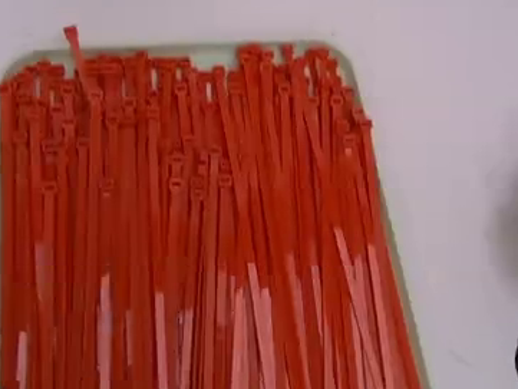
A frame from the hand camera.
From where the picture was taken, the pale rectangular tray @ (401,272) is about 38.7 cm away.
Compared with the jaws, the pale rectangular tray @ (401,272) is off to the right.
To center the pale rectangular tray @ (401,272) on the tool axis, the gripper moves 10.3 cm right and 18.4 cm down.
